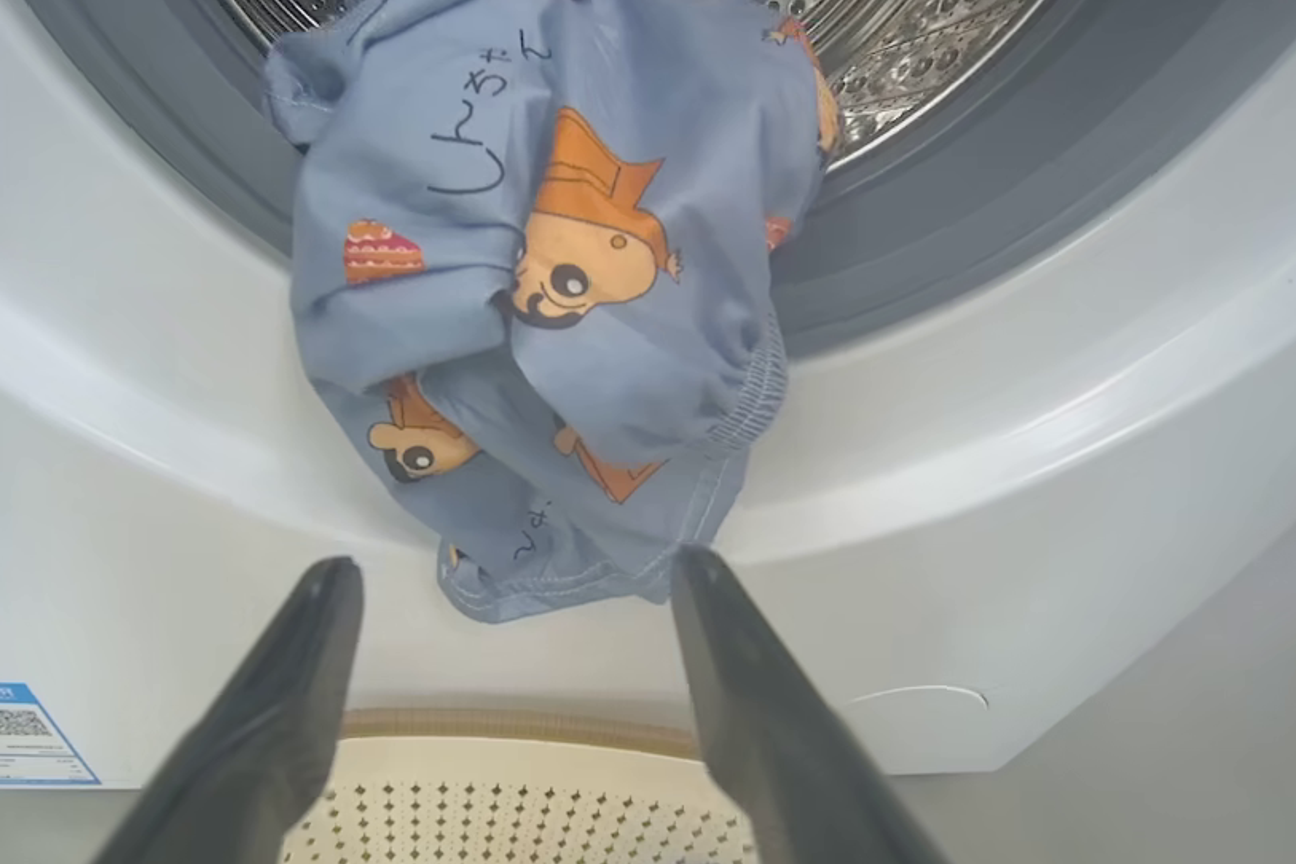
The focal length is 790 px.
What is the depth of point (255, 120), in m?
0.192
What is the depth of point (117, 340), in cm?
22.6
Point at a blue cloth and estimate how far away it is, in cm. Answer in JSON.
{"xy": [557, 112], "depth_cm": 16.8}
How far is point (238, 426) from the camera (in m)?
0.251
